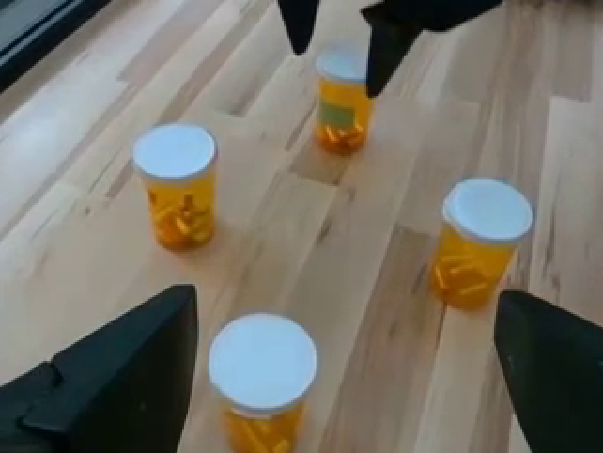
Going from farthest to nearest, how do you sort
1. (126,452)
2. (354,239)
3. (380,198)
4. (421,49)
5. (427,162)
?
(421,49), (427,162), (380,198), (354,239), (126,452)

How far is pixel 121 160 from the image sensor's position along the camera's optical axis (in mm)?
422

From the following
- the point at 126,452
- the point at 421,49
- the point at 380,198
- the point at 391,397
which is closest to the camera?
the point at 126,452

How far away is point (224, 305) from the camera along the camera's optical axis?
0.346 m

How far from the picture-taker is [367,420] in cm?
30.5

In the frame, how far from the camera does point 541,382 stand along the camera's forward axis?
0.091 meters

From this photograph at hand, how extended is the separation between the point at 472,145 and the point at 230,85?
0.195 meters

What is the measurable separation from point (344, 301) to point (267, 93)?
20.5cm

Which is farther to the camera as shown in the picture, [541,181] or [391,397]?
[541,181]

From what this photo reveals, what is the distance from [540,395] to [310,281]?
0.890 feet

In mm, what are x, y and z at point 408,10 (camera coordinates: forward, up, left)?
(308, 110, -55)

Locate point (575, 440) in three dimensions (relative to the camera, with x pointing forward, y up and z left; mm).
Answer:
(83, -29, -37)

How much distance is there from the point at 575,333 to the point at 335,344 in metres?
0.252

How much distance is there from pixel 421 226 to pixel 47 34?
13.71 inches

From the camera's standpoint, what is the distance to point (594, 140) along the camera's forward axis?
0.465 meters

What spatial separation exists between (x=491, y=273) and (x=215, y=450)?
16.9 centimetres

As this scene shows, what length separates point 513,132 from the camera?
1.527 feet

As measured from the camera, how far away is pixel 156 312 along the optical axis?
0.302 ft

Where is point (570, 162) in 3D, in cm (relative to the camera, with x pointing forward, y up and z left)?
(44.6, 4.7, -19.8)

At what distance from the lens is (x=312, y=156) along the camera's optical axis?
43.5cm

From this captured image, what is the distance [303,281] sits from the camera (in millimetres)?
361

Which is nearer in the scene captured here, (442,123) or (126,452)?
(126,452)

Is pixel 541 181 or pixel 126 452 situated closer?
pixel 126 452
